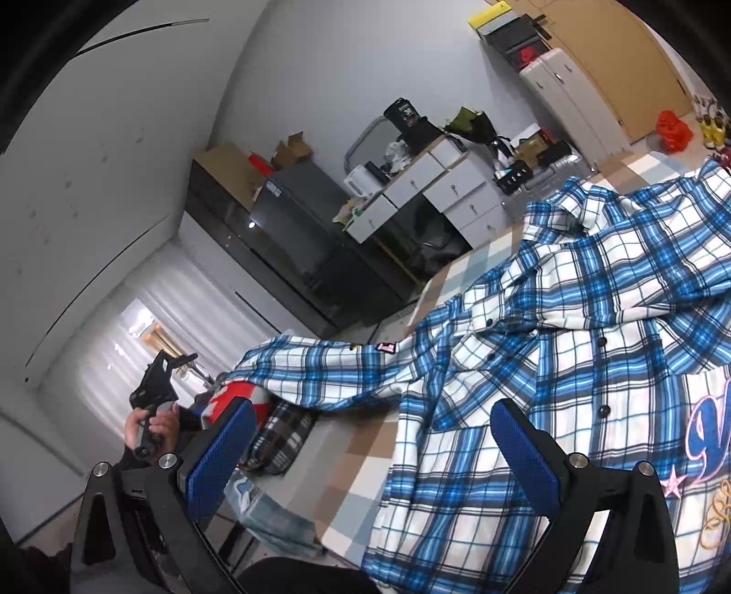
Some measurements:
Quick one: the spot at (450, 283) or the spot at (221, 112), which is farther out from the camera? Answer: The spot at (221, 112)
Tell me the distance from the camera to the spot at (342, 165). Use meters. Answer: Approximately 1.88 metres
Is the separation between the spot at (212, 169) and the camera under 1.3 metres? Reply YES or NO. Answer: NO
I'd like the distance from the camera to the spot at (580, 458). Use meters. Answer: Approximately 0.06 metres
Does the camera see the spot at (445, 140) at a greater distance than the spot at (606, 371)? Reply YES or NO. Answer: YES
